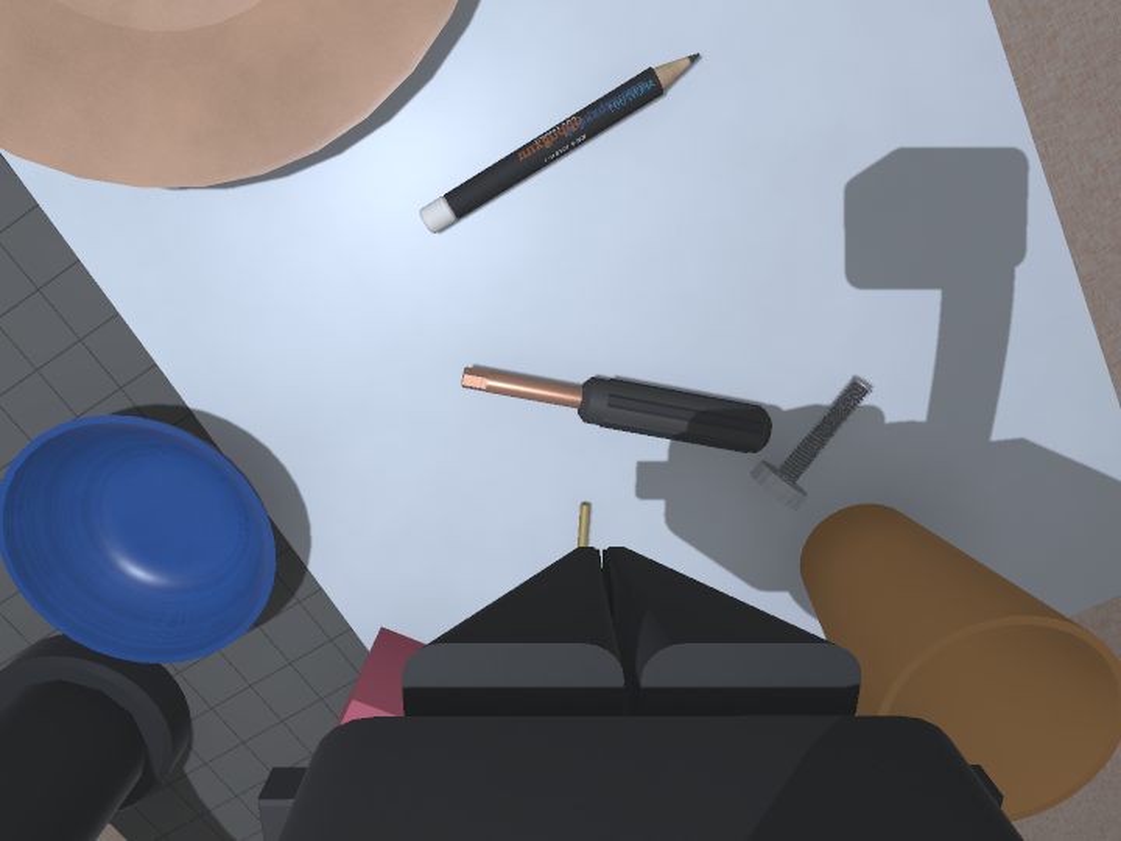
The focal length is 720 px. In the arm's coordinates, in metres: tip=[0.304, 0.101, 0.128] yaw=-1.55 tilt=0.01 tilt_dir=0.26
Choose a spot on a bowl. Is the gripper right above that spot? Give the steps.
Bowl: at (136, 539)
Going straight down, the gripper lands at: (575, 376)
Gap right in the picture: about -0.193 m
Gap up in the picture: about -0.074 m
Picture right, in the arm's axes = (cos(yaw), sin(yaw)) = (cos(-1.55), sin(-1.55)) = (0.021, -1.000)
Picture up, in the arm's axes = (-sin(yaw), cos(yaw)) = (1.000, 0.021)
Move = gap right * picture right + gap up * picture up = -0.193 * (0.021, -1.000) + (-0.074) * (1.000, 0.021) = (-0.078, 0.191) m
Target = tip + move = (0.304, 0.101) + (-0.078, 0.191) = (0.226, 0.292) m
Length of the move = sqrt((-0.078)^2 + 0.191^2) = 0.206 m
Lined up (within 0.02 m)? 0.206 >= 0.02, so no
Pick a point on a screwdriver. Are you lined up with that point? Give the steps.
Screwdriver: at (642, 408)
Going straight down, the gripper lands at: (575, 376)
Gap right in the picture: about 0.026 m
Gap up in the picture: about -0.008 m
Picture right, in the arm's axes = (cos(yaw), sin(yaw)) = (cos(-1.55), sin(-1.55)) = (0.021, -1.000)
Picture up, in the arm's axes = (-sin(yaw), cos(yaw)) = (1.000, 0.021)
Move = gap right * picture right + gap up * picture up = 0.026 * (0.021, -1.000) + (-0.008) * (1.000, 0.021) = (-0.007, -0.026) m
Target = tip + move = (0.304, 0.101) + (-0.007, -0.026) = (0.297, 0.075) m
Length of the move = sqrt((-0.007)^2 + (-0.026)^2) = 0.027 m
Lined up (within 0.02 m)? 0.027 >= 0.02, so no
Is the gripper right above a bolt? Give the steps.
Bolt: at (807, 450)
Going straight down, the gripper lands at: (575, 376)
Gap right in the picture: about 0.095 m
Gap up in the picture: about -0.027 m
Picture right, in the arm's axes = (cos(yaw), sin(yaw)) = (cos(-1.55), sin(-1.55)) = (0.021, -1.000)
Picture up, in the arm's axes = (-sin(yaw), cos(yaw)) = (1.000, 0.021)
Move = gap right * picture right + gap up * picture up = 0.095 * (0.021, -1.000) + (-0.027) * (1.000, 0.021) = (-0.025, -0.096) m
Target = tip + move = (0.304, 0.101) + (-0.025, -0.096) = (0.279, 0.005) m
Length of the move = sqrt((-0.025)^2 + (-0.096)^2) = 0.099 m
Lined up (within 0.02 m)? 0.099 >= 0.02, so no
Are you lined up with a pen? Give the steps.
Pen: at (553, 144)
Going straight down, the gripper lands at: (575, 376)
Gap right in the picture: about -0.009 m
Gap up in the picture: about 0.090 m
Picture right, in the arm's axes = (cos(yaw), sin(yaw)) = (cos(-1.55), sin(-1.55)) = (0.021, -1.000)
Picture up, in the arm's axes = (-sin(yaw), cos(yaw)) = (1.000, 0.021)
Move = gap right * picture right + gap up * picture up = -0.009 * (0.021, -1.000) + 0.090 * (1.000, 0.021) = (0.090, 0.011) m
Target = tip + move = (0.304, 0.101) + (0.090, 0.011) = (0.394, 0.112) m
Length of the move = sqrt(0.090^2 + 0.011^2) = 0.091 m
Lined up (within 0.02 m)? 0.091 >= 0.02, so no
